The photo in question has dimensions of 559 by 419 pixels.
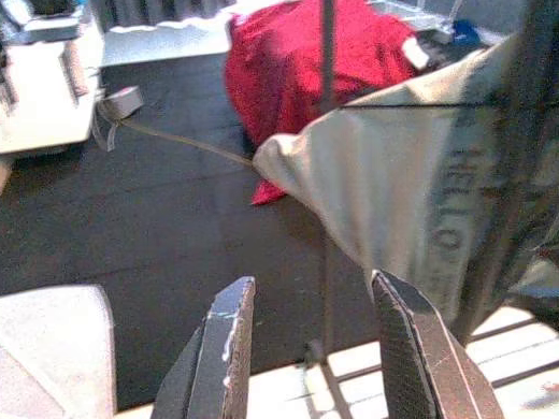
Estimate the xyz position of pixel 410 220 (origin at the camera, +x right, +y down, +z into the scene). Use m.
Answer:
(0.098, 0.009, 0.326)

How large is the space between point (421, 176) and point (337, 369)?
0.613 metres

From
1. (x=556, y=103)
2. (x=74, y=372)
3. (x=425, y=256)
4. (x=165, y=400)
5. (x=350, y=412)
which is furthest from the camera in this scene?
(x=350, y=412)

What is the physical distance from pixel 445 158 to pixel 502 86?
0.055 m

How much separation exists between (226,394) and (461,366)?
0.041m

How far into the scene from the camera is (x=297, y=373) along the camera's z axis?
843mm

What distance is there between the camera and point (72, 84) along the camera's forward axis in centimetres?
149.1

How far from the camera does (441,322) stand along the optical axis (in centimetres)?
8.4

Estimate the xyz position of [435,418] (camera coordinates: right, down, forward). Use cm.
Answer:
(2.5, 3.3, 6.7)

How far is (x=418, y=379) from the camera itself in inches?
2.92

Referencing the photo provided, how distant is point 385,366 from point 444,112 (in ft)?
0.731

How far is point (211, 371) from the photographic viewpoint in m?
0.074

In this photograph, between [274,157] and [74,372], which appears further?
[74,372]

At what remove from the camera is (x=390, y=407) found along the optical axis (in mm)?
89

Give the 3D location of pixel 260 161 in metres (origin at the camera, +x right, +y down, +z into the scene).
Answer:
(-0.016, -0.040, 0.367)

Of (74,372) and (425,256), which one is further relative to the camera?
(74,372)

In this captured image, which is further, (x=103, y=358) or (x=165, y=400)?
(x=103, y=358)

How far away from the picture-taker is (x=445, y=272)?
1.122ft

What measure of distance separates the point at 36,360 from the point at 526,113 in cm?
58.3

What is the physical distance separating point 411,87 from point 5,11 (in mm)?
1612

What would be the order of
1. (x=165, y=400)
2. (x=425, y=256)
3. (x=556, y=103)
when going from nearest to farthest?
(x=165, y=400) < (x=556, y=103) < (x=425, y=256)

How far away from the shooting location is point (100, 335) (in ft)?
1.904

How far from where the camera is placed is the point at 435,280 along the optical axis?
1.146ft
